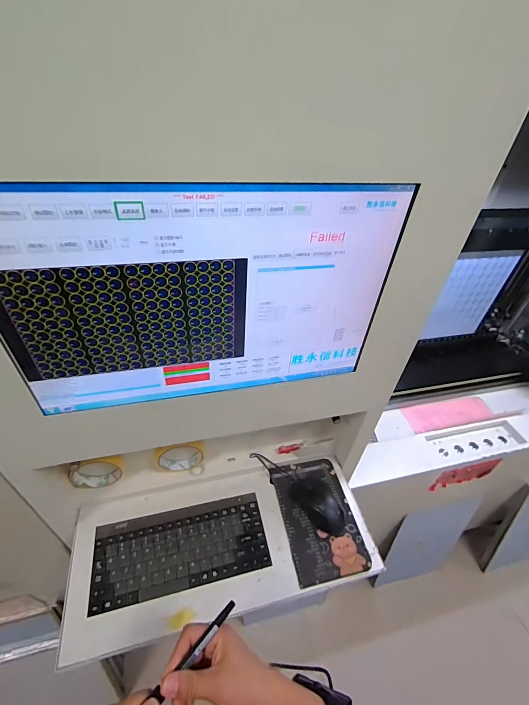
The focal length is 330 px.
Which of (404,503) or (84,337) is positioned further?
(404,503)

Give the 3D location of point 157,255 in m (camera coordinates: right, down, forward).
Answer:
(-0.099, -0.090, 0.304)

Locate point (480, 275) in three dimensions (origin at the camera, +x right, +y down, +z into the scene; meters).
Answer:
(0.615, -0.218, 0.935)

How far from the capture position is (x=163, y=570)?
1.715ft

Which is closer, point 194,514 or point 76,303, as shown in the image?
point 76,303

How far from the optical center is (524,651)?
1.188 m

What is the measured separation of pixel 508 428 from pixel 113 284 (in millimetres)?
1078

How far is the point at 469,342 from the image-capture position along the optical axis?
1174 millimetres

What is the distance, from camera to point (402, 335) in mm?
471

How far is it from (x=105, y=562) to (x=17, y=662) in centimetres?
55.5

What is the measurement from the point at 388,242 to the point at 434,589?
166.5 cm

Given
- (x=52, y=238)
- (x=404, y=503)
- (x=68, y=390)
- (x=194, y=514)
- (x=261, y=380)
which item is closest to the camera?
(x=52, y=238)

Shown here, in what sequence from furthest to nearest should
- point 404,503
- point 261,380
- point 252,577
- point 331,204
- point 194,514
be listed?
point 404,503 → point 194,514 → point 252,577 → point 261,380 → point 331,204

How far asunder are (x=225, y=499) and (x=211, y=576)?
0.398 ft

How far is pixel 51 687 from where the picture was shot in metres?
0.791

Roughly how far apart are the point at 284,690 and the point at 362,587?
1.096m

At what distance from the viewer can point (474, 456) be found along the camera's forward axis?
85.0 centimetres

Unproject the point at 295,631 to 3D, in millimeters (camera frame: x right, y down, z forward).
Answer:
(111, 979, 1156)

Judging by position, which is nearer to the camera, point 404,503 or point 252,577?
point 252,577

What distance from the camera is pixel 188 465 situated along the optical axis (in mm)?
629

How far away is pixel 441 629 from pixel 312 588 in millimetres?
1329

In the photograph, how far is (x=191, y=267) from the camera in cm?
32.0

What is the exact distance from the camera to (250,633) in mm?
1099
